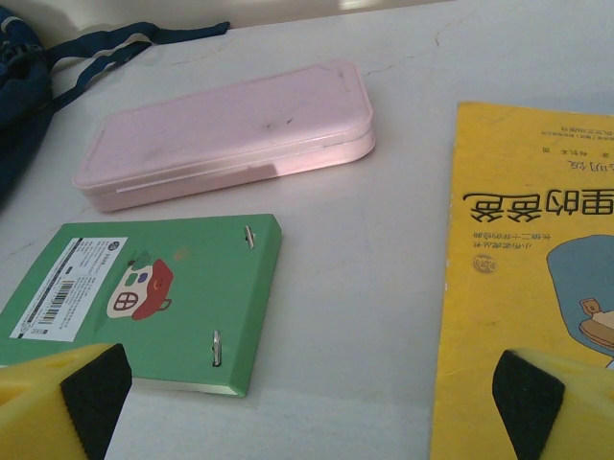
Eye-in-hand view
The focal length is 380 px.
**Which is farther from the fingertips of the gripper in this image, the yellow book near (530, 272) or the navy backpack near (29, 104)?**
navy backpack

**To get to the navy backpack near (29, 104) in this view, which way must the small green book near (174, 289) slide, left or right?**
left

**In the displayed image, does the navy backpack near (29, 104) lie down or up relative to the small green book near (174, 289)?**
up

